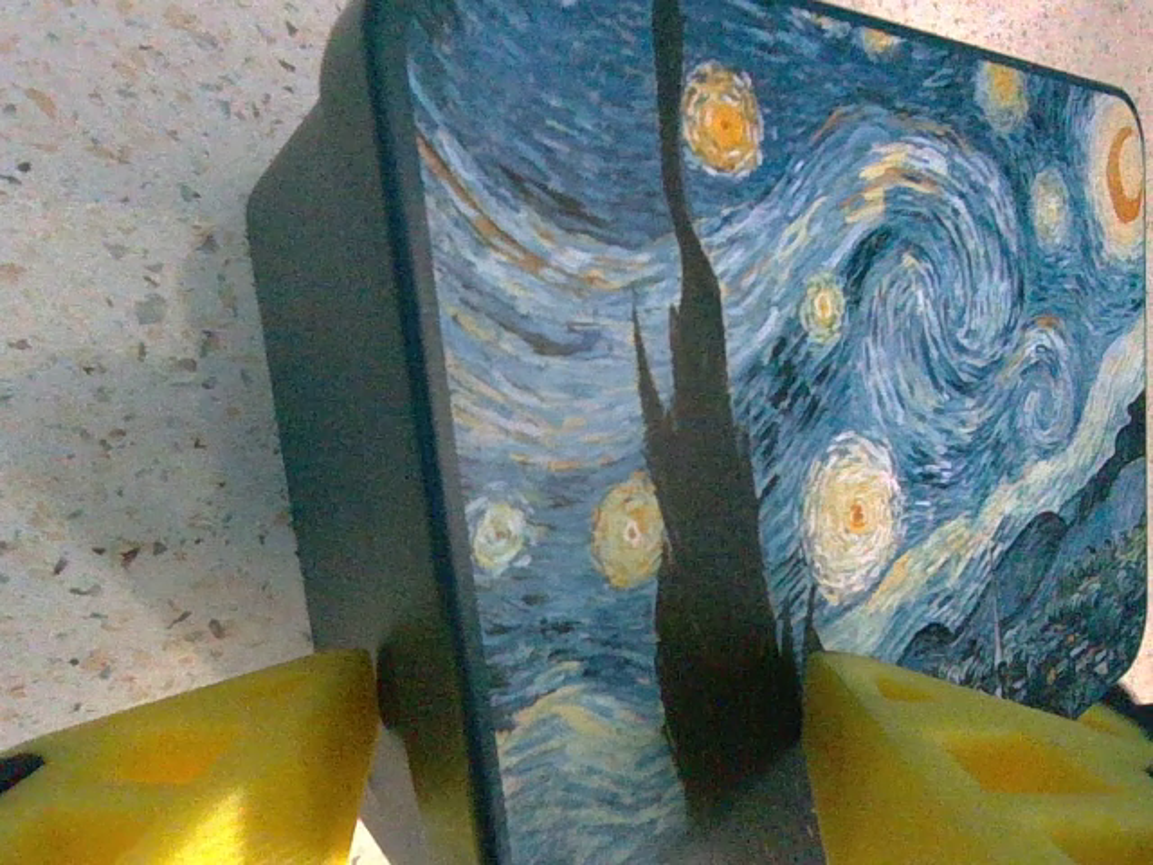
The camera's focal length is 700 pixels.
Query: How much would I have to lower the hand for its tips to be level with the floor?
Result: Roughly 5.7 cm.
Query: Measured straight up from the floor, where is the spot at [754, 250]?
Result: Roughly 7.5 cm.
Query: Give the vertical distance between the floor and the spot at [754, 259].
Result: Roughly 7.5 cm.
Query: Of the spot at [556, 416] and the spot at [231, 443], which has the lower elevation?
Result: The spot at [231, 443].
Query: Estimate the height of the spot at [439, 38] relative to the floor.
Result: Roughly 7.4 cm.
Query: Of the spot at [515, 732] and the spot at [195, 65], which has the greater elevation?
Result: The spot at [515, 732].
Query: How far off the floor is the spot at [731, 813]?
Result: Roughly 7.3 cm.
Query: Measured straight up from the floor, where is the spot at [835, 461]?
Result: Roughly 7.4 cm.
